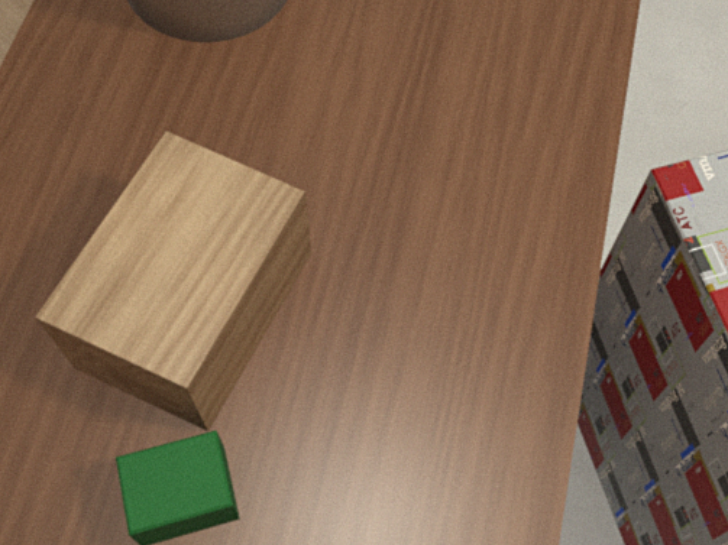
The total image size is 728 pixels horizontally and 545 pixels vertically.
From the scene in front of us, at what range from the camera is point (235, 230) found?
0.852 ft

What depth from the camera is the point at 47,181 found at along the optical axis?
30.8cm

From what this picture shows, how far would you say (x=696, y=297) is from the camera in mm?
353

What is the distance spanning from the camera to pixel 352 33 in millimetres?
332

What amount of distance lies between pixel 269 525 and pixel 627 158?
1.373 ft

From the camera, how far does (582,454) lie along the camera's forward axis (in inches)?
21.08

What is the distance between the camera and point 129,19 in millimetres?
333

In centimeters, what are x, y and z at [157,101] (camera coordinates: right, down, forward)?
(-6.4, -5.3, 32.0)

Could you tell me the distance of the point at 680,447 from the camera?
15.93 inches

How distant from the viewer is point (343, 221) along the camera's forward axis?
0.302 meters

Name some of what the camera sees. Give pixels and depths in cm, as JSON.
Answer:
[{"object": "block", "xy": [177, 489], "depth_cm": 25.2}]

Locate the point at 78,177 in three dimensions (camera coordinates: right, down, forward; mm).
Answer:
(-85, -29, 309)
